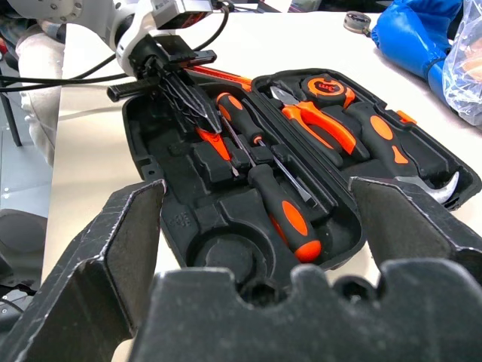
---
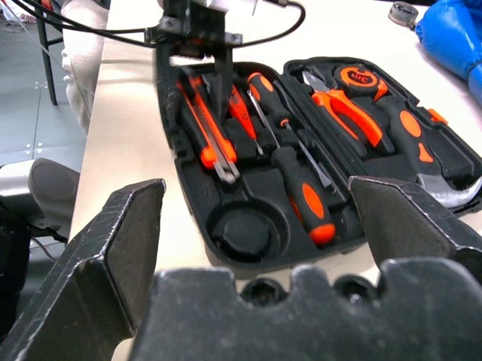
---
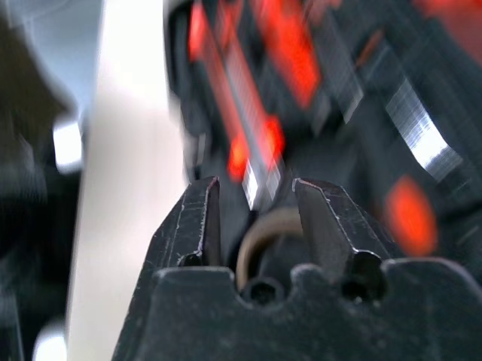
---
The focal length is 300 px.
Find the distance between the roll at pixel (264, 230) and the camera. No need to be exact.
About 15cm.
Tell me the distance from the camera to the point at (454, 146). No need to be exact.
About 14cm.
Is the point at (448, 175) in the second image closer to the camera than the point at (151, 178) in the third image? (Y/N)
N.
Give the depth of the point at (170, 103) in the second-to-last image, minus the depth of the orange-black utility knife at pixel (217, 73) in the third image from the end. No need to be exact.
-12cm.
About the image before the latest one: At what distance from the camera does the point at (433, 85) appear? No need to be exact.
About 44cm.
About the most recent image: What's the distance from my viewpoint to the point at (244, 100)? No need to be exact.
About 17cm.
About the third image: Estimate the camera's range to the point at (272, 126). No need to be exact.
About 17cm.
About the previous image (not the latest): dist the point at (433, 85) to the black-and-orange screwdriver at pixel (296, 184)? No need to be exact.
About 34cm.
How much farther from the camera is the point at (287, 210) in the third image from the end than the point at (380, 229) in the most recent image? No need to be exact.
15cm.
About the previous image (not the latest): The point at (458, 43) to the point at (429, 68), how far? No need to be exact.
About 6cm.
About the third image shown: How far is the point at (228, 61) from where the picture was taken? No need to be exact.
About 19cm.
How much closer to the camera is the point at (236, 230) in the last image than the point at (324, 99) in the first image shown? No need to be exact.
19cm.
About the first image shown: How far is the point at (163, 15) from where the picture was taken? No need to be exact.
About 24cm.
